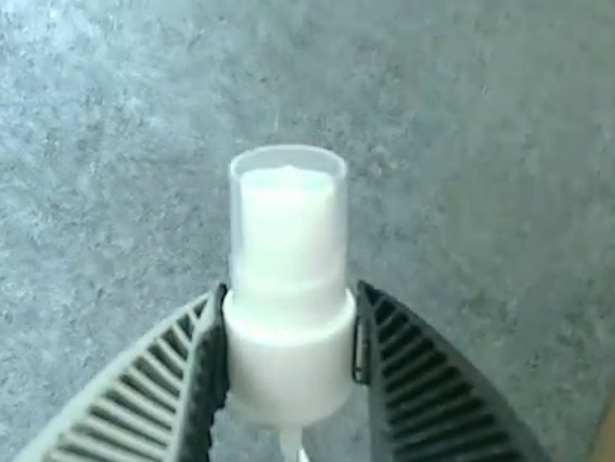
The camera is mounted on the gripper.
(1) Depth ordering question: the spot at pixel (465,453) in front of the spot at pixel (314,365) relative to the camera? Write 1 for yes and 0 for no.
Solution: 1
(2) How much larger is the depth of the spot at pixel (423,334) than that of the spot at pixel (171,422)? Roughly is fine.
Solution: The spot at pixel (423,334) is 20 millimeters farther back.
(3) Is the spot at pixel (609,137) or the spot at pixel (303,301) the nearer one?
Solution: The spot at pixel (303,301) is nearer the lens.
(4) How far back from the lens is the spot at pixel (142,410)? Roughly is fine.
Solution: Somewhere near 98 millimeters.
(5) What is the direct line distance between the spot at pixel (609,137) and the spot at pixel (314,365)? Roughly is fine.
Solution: Approximately 302 millimeters.
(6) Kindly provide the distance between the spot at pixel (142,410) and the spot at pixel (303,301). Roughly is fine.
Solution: Close to 33 millimeters.
